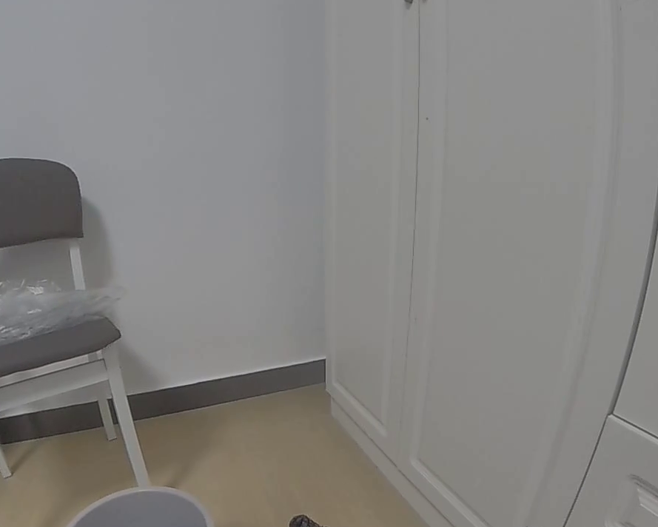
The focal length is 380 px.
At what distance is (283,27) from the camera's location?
1.107 m

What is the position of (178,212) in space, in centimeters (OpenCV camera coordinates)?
(-42.6, -15.7, 106.8)

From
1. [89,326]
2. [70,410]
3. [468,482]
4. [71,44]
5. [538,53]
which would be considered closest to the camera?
[538,53]

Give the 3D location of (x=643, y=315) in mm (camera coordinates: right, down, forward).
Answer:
(311, 36, 309)

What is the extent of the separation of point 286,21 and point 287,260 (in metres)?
0.747

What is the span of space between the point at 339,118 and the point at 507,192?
21.23 inches

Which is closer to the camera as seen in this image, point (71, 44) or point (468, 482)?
point (468, 482)

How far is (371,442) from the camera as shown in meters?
0.880

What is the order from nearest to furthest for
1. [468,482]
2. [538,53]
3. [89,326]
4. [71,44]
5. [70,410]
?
[538,53]
[468,482]
[89,326]
[71,44]
[70,410]

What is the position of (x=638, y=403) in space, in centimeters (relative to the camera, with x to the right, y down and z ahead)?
(32.0, 12.6, 30.4)

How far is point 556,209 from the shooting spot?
40.8cm

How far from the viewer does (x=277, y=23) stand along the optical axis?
1098 mm

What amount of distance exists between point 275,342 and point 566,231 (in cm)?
101.1

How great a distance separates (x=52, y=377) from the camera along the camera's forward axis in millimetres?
557

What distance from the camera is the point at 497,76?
1.563 feet

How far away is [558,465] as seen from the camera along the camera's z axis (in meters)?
0.388

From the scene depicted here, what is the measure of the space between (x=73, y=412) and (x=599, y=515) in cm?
130.8

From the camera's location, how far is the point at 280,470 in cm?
86.3

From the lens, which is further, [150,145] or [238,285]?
[238,285]

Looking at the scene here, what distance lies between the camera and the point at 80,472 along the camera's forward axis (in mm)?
801

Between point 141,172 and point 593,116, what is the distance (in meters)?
1.031

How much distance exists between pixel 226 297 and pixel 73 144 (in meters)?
0.619

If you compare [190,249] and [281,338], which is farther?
[281,338]
